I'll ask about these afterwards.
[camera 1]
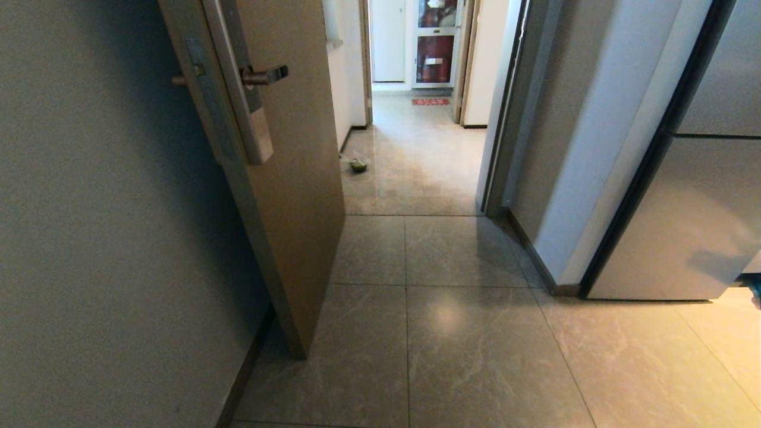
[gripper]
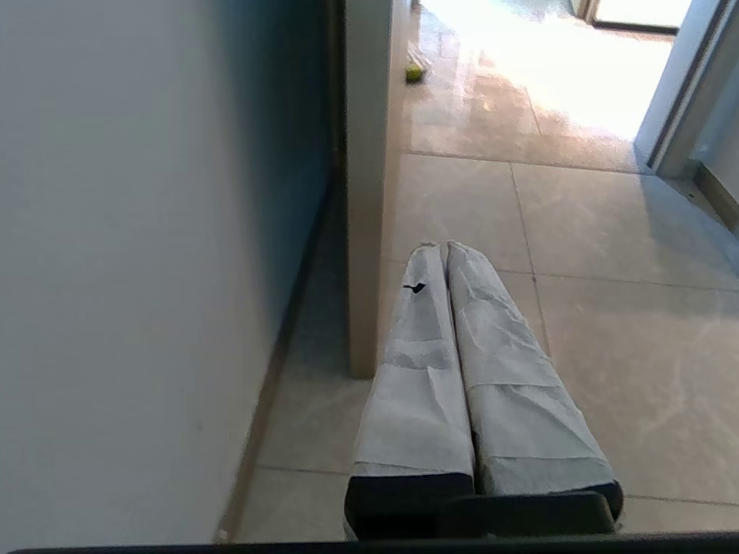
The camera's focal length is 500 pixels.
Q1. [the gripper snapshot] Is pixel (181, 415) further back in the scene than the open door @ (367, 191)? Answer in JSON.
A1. {"value": false}

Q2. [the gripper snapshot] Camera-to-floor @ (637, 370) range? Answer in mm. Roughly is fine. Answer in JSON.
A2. {"value_mm": 1094}

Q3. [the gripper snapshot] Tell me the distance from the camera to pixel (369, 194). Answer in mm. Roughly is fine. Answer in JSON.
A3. {"value_mm": 747}

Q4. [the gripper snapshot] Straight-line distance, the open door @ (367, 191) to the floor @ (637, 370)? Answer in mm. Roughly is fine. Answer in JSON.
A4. {"value_mm": 782}

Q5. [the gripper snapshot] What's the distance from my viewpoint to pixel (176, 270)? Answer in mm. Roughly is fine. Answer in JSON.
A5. {"value_mm": 563}

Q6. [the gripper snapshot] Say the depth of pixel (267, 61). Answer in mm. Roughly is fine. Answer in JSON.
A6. {"value_mm": 835}

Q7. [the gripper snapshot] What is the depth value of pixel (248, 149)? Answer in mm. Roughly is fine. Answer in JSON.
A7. {"value_mm": 774}

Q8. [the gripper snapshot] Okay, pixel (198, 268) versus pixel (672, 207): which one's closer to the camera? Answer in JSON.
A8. {"value": "pixel (198, 268)"}

